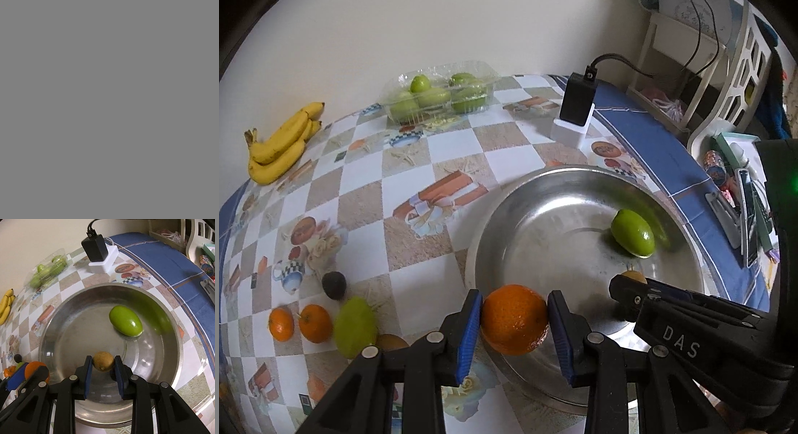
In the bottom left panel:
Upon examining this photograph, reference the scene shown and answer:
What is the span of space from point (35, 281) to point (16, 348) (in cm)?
23.5

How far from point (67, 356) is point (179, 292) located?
259 millimetres

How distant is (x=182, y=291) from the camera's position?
16.3cm

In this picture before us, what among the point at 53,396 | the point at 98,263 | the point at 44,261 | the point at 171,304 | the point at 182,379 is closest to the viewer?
the point at 53,396

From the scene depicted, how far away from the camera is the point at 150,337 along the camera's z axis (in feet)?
0.485

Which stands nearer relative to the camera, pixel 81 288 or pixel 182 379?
pixel 182 379

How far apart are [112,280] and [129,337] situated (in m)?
0.137

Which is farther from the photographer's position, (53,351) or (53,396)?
(53,351)

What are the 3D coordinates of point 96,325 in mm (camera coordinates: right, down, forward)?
(-19, -1, 179)

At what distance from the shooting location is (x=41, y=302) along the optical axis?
252mm

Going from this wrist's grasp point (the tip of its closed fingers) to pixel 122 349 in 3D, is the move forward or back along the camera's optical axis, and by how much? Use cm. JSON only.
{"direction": "forward", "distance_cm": 2.7}

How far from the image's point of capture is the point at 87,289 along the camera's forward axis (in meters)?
0.176

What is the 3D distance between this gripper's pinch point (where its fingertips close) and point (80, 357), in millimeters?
56

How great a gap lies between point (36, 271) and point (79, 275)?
0.238 m

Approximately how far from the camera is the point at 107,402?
126 mm

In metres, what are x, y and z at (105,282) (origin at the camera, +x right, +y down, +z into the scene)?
(-0.003, -0.101, 0.217)

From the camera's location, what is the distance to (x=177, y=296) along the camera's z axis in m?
0.163

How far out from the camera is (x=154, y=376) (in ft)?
0.408

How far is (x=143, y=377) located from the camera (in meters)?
0.130

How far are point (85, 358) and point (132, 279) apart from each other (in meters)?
0.186

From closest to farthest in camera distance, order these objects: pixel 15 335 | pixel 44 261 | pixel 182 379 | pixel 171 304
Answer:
pixel 182 379
pixel 171 304
pixel 15 335
pixel 44 261

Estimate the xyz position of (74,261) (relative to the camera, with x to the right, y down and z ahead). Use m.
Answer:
(-0.116, -0.237, 0.297)

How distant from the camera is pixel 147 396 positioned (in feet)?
0.171

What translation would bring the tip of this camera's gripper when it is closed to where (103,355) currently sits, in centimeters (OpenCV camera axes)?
(0.2, -1.1, -1.6)

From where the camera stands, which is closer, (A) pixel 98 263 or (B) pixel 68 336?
(B) pixel 68 336

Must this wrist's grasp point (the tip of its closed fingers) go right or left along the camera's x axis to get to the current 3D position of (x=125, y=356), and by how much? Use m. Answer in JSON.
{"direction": "right", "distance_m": 0.033}

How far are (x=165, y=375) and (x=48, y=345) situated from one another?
202mm
